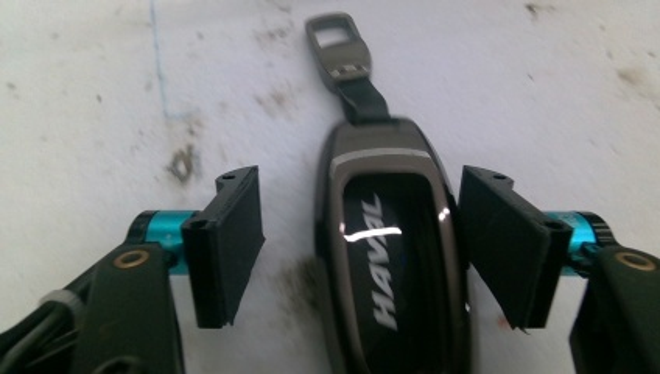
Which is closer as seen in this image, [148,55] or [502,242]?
[502,242]

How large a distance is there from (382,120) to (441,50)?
0.207 ft

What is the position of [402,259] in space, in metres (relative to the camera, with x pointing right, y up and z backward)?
(0.018, -0.018, -0.083)

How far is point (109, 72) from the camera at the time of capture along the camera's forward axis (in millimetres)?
144

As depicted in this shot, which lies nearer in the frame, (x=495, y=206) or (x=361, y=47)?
(x=495, y=206)

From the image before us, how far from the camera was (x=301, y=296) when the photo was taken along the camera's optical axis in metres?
0.101

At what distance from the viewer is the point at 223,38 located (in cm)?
15.2

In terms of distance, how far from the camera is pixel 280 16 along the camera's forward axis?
15.8cm

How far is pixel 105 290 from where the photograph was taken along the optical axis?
56mm

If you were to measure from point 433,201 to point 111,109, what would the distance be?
0.422ft

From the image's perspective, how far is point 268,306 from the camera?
0.100 metres

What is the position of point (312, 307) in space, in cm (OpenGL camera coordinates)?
(-0.5, -3.5, -9.9)

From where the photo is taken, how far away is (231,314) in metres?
0.074

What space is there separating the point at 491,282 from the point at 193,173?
0.100 m

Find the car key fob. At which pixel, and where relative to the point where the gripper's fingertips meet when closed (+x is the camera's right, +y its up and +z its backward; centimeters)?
(389, 251), offset (0.5, -0.8, 3.0)

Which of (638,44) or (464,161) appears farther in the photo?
(638,44)

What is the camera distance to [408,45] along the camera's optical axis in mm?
147

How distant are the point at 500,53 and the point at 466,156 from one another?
57mm
